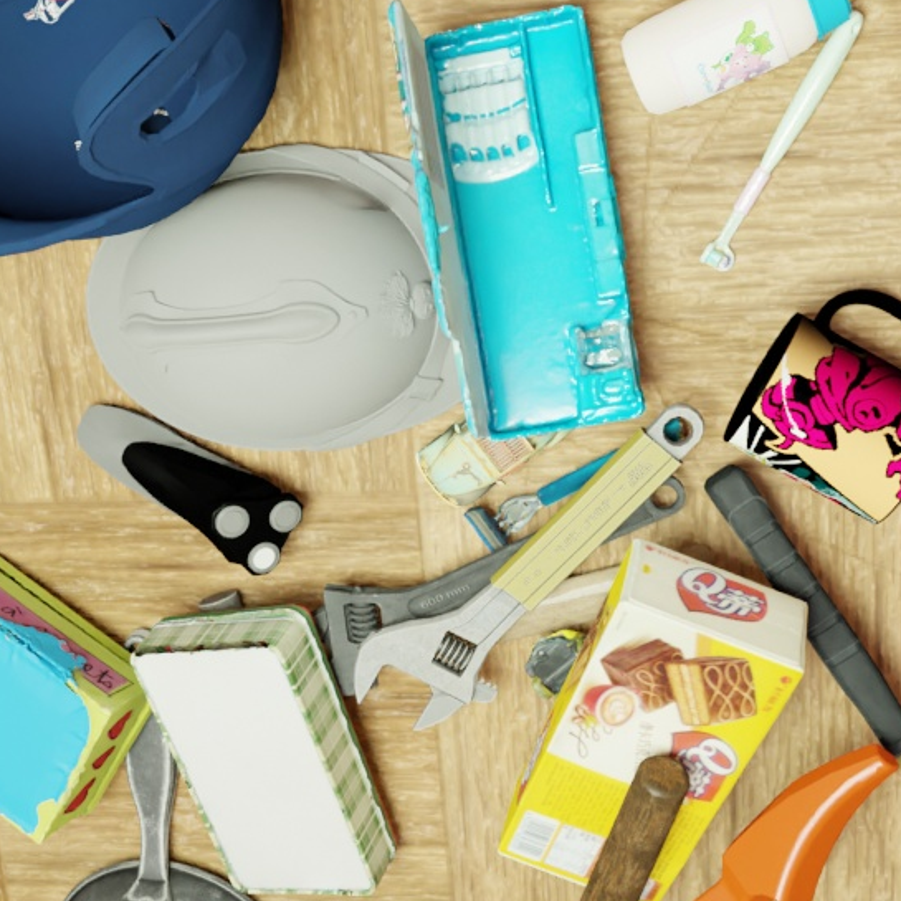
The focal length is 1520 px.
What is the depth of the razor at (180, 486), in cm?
95.3
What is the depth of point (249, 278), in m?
0.814
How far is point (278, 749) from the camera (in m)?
0.949
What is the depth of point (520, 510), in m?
0.909
